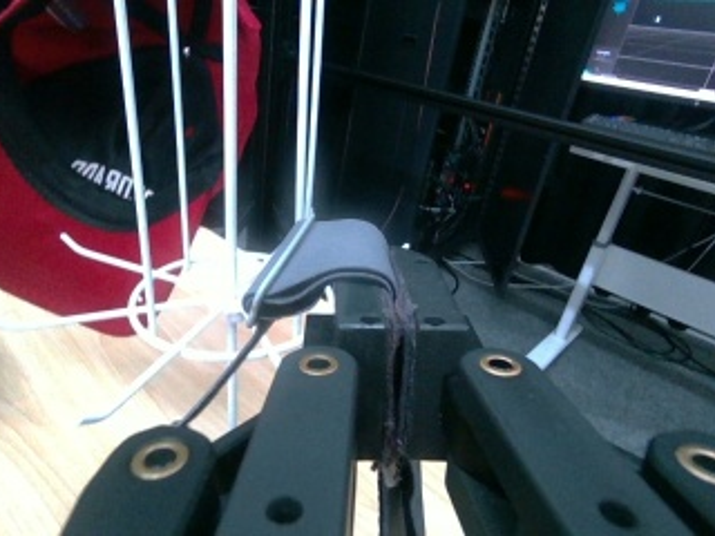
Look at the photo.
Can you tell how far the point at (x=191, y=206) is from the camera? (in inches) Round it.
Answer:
12 inches
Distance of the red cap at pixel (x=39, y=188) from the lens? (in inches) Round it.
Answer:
13 inches
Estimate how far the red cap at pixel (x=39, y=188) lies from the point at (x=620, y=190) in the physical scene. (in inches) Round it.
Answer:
58 inches
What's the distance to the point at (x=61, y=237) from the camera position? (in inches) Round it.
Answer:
13 inches
